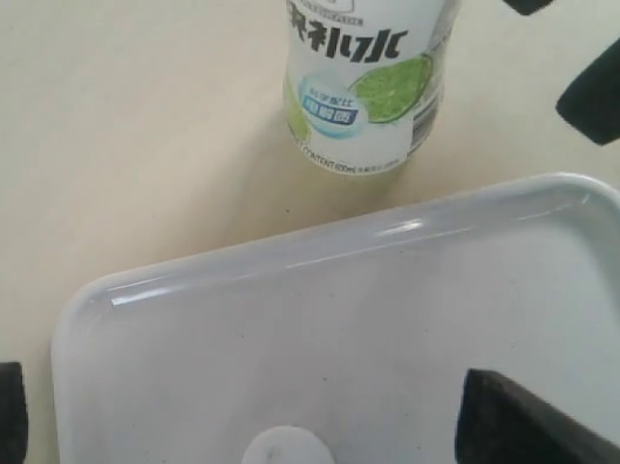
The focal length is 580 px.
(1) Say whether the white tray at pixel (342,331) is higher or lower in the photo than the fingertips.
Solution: higher
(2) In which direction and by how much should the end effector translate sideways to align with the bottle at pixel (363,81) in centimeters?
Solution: 3.9 cm to the right
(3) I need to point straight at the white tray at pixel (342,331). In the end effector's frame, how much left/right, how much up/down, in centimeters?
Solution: 4.3 cm to the right / 4.9 cm down
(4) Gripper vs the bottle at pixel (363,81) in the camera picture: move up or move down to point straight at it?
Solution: up
